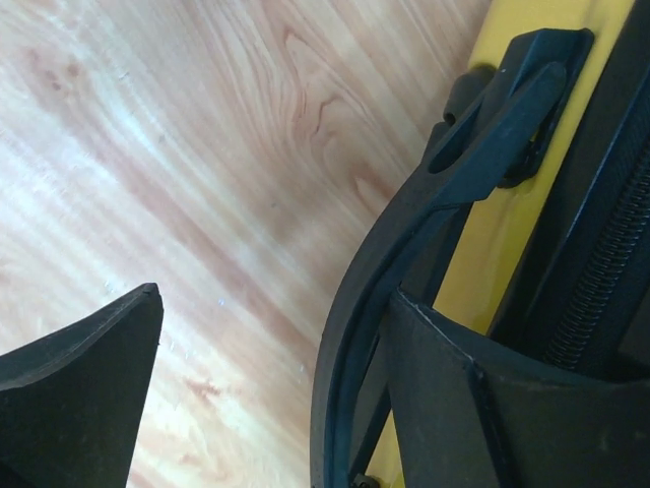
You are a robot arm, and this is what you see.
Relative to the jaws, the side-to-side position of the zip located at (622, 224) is 9.9 centimetres right.
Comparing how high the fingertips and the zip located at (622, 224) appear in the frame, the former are lower.
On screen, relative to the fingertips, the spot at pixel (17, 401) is lower.
